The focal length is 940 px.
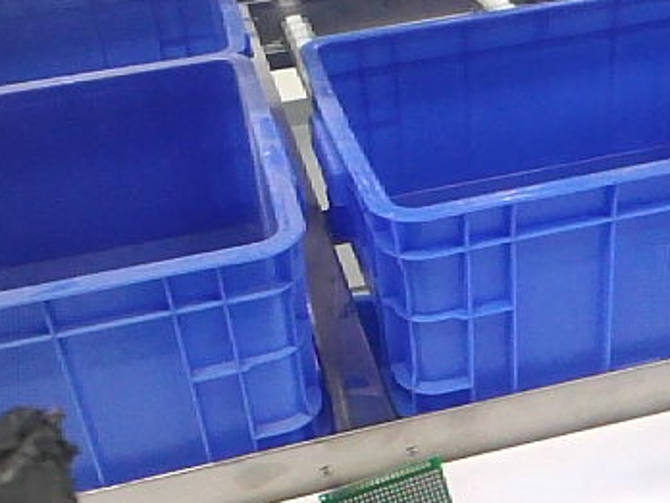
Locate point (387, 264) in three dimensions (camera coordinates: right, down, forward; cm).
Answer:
(3.2, 0.8, 57.3)

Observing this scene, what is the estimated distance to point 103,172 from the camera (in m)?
0.809

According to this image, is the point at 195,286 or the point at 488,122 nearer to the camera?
the point at 195,286

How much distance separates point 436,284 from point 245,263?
11.7 cm

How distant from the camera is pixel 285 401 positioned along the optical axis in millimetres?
586

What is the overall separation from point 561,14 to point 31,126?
17.72 inches

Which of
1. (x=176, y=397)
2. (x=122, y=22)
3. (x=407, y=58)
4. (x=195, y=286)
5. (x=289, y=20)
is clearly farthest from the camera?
(x=289, y=20)

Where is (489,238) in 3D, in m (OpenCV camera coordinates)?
(0.090, -0.008, 0.545)

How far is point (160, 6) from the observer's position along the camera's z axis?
1043 mm

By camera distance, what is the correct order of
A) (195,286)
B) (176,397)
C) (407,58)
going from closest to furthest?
(195,286) < (176,397) < (407,58)

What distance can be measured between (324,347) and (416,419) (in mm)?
106

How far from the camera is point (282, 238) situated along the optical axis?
0.530 m

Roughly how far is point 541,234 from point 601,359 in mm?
117

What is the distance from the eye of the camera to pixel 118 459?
584 millimetres

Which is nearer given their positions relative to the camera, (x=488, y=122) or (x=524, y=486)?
(x=524, y=486)

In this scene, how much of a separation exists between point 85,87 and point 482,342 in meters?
0.392

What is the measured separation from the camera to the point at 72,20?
1.035 m

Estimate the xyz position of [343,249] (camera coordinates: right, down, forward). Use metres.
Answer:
(0.007, -0.002, 0.793)

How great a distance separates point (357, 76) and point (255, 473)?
356 mm

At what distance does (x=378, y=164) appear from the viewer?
832 mm

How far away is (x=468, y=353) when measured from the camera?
58.9 cm

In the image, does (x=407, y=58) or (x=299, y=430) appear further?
(x=407, y=58)

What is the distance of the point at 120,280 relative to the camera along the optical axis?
1.686 feet
